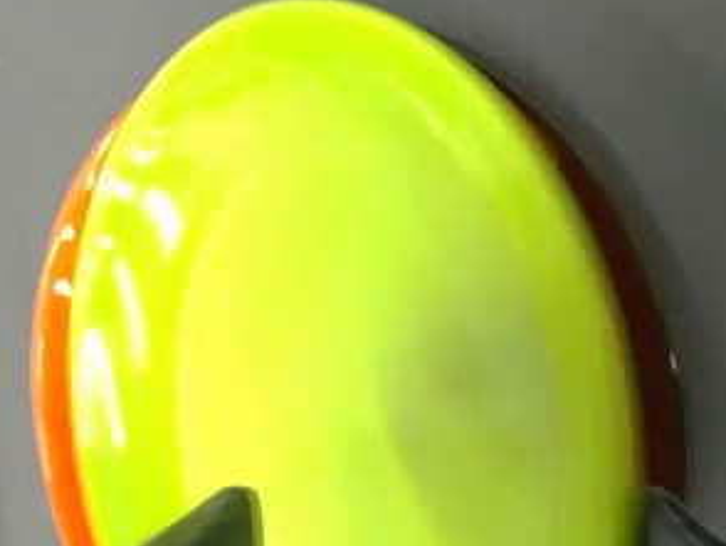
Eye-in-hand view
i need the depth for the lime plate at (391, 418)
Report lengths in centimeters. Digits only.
18
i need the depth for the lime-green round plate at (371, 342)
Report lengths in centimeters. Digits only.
18
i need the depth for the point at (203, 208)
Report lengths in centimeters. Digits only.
20
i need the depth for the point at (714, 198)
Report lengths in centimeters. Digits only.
16
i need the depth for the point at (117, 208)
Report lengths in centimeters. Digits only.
20
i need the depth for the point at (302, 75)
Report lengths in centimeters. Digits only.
18
